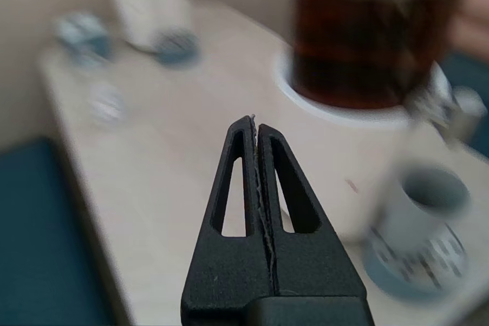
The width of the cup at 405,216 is 7.5cm.
